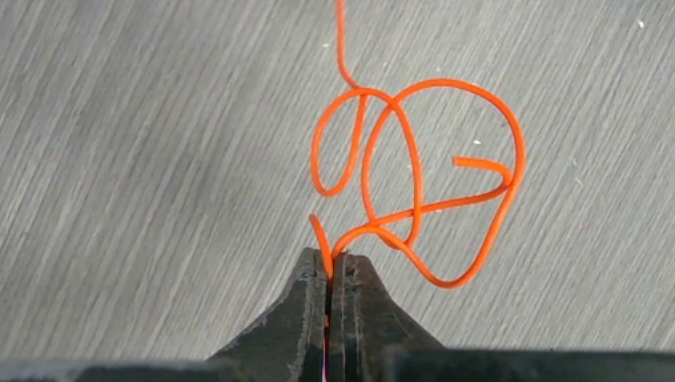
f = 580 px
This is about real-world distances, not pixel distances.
The point at 49,56 from the point at 284,365, distance?
18.9 cm
Along the viewing direction, how far away is the point at 284,365?
7.7 cm
How far back from the lens is the point at 475,159?
25.4 cm
Could you check if the point at 127,149 is closer to the camera than 13 cm? Return a boolean.
False
How far is the point at 169,89 away from the point at 475,159?
13.3 cm
Roughly how far is the point at 127,149 from the point at 193,300 in the actual scene?
6.7 cm
is the point at 169,89 further away than 40 cm from cam
Return a boolean.
False
